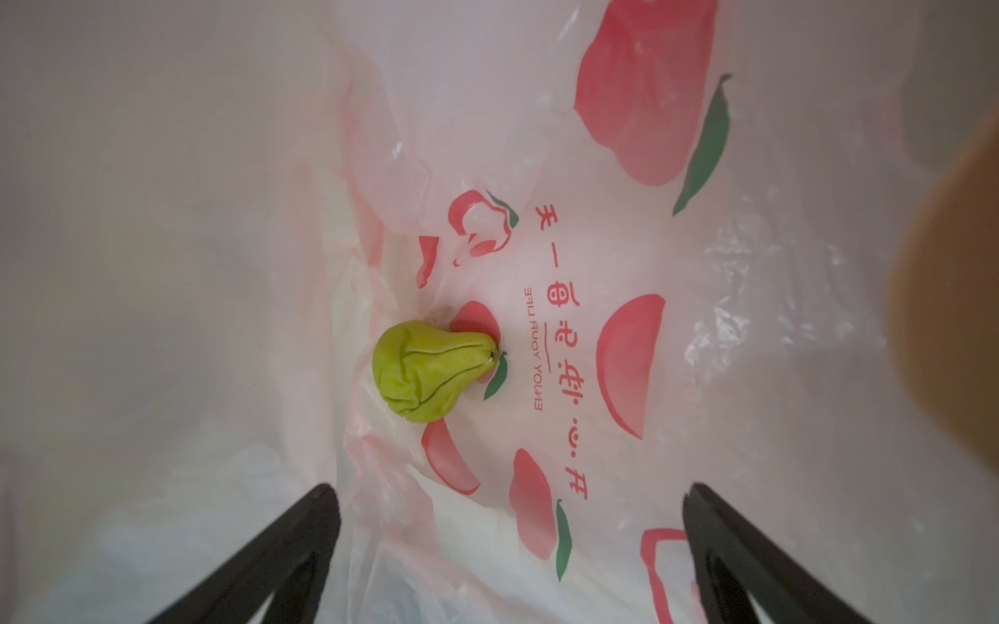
How far am I from the plastic bag near (x=621, y=258), measured at the fingertips?
a: 0.22 m b: 0.03 m c: 0.05 m d: 0.11 m
d: 0.11 m
